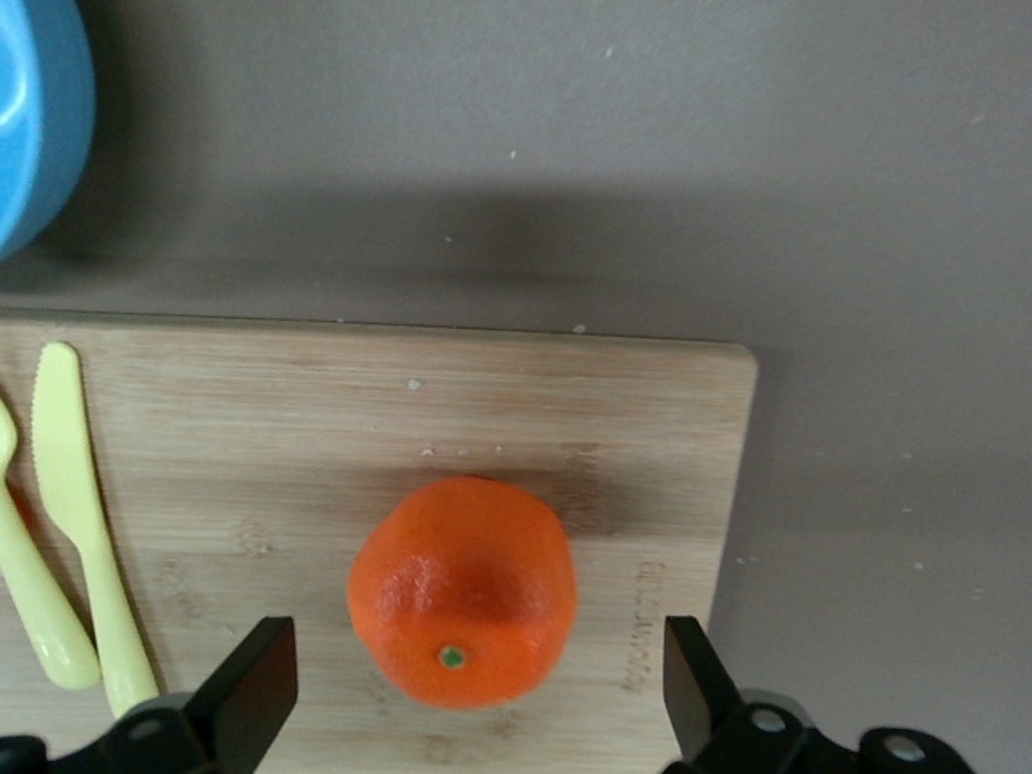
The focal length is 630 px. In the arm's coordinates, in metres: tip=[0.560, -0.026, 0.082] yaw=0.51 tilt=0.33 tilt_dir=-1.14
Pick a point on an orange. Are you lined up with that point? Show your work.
Orange: pixel (460, 581)
Spot straight below the gripper: (485, 594)
Offset right in the image ≈ -0.007 m
Offset up in the image ≈ 0.003 m
Image right, in the arm's axes = (cos(yaw), sin(yaw)) = (cos(0.51), sin(0.51)) = (0.873, 0.488)
Image up, in the arm's axes = (-sin(yaw), cos(yaw)) = (-0.488, 0.873)
Move = offset right × image right + offset up × image up = -0.007 × (0.873, 0.488) + 0.003 × (-0.488, 0.873) = (-0.008, -0.001) m
Goal = tip + move = (0.560, -0.026) + (-0.008, -0.001) = (0.552, -0.027) m
Length of the move = √((-0.008)² + (-0.001)²) = 0.008 m
Lined up (within 0.02 m)? 0.008 < 0.02, so yes
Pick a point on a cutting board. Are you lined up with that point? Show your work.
Cutting board: pixel (255, 444)
Spot straight below the gripper: (485, 594)
Offset right in the image ≈ -0.085 m
Offset up in the image ≈ 0.020 m
Image right, in the arm's axes = (cos(yaw), sin(yaw)) = (cos(0.51), sin(0.51)) = (0.873, 0.488)
Image up, in the arm's axes = (-sin(yaw), cos(yaw)) = (-0.488, 0.873)
Move = offset right × image right + offset up × image up = -0.085 × (0.873, 0.488) + 0.020 × (-0.488, 0.873) = (-0.084, -0.024) m
Goal = tip + move = (0.560, -0.026) + (-0.084, -0.024) = (0.476, -0.050) m
Length of the move = √((-0.084)² + (-0.024)²) = 0.087 m
Lined up (within 0.02 m)? 0.087 ≥ 0.02, so no
